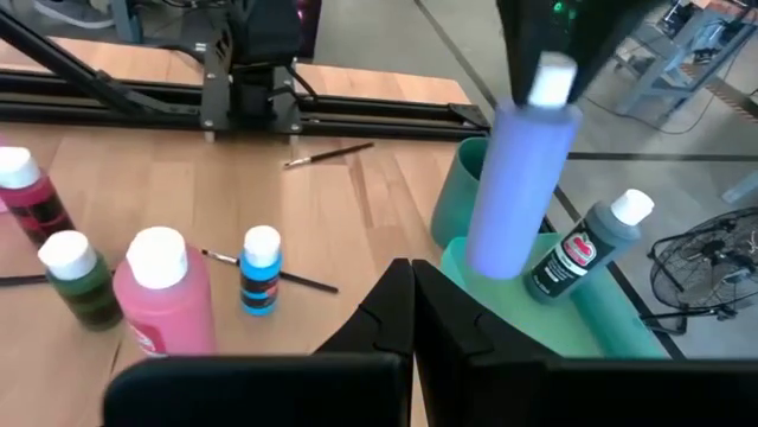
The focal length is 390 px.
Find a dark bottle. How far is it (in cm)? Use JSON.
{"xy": [604, 233], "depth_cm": 36.5}
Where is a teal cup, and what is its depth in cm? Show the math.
Position in the image: (451, 217)
Endpoints: (444, 246), (470, 138)
Size in the image = sqrt((470 - 444)**2 + (246 - 138)**2) = 111 px
Real size ~ 13.0 cm
Distance from the camera = focal length * real size / size in the image = 390 * 13.0 / 111 = 45.7 cm
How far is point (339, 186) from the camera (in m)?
0.495
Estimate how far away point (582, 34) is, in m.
0.211
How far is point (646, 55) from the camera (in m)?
3.124
